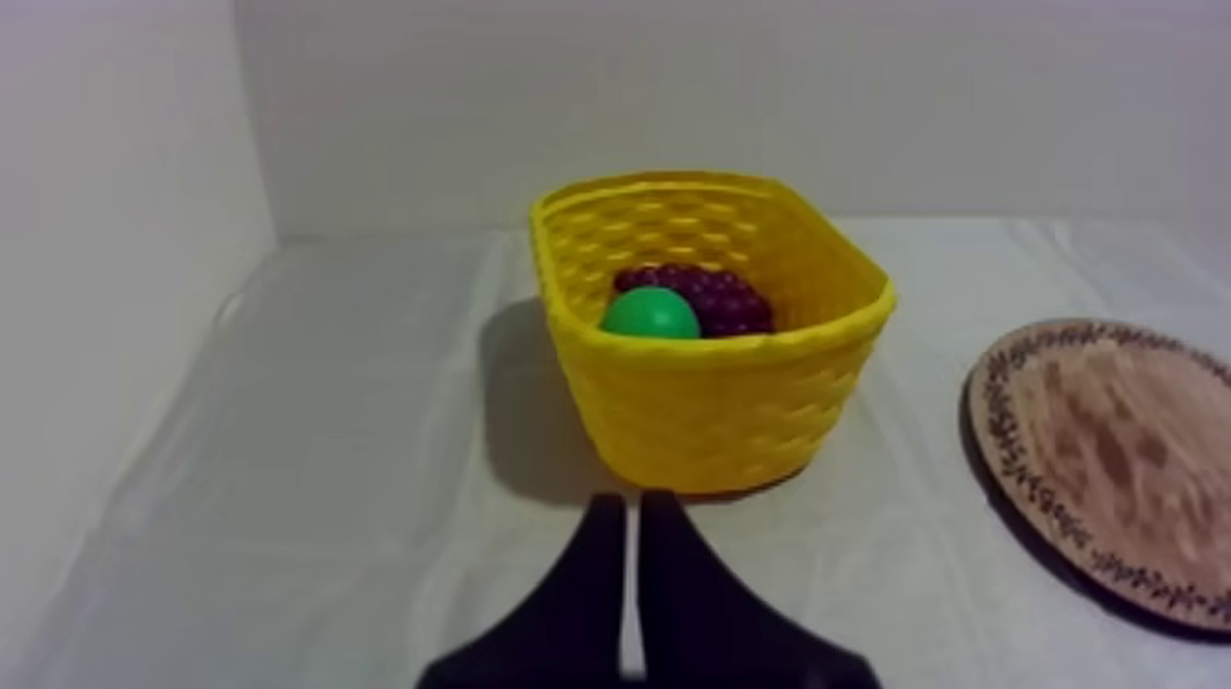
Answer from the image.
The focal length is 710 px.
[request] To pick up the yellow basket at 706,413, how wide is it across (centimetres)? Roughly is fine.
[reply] It's about 18 cm across.
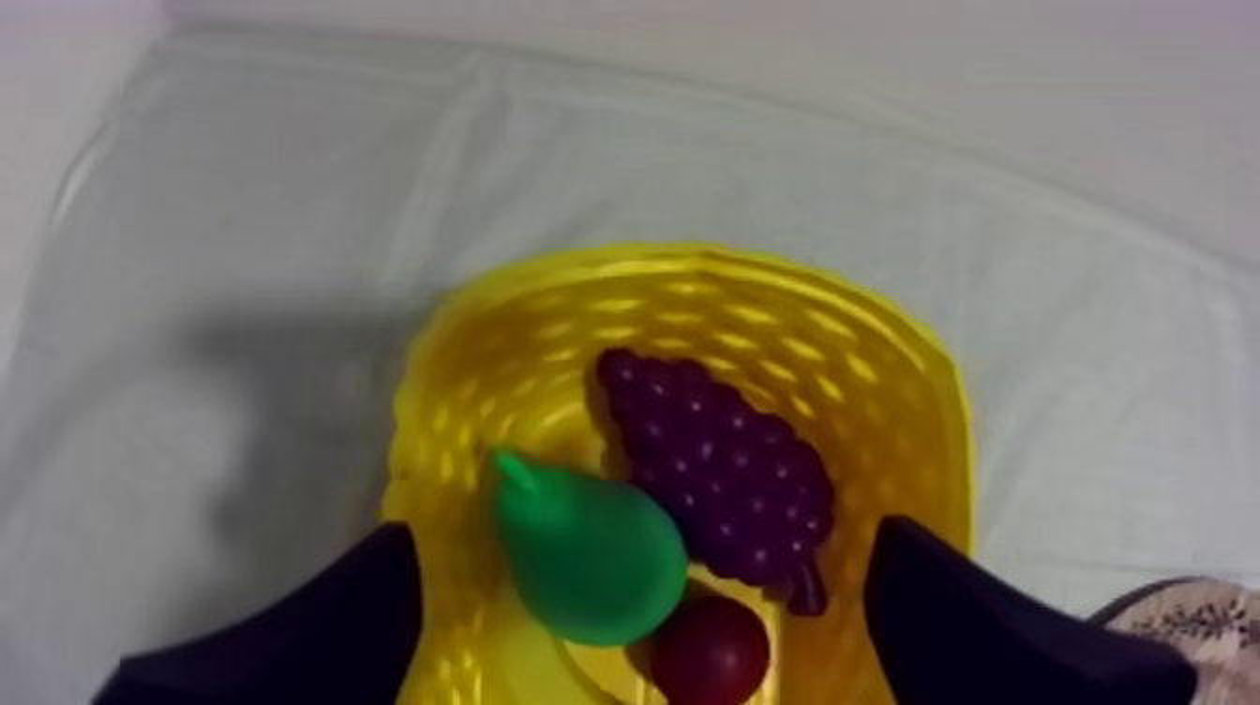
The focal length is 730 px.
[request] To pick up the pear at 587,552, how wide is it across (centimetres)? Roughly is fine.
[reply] It's about 7 cm across.
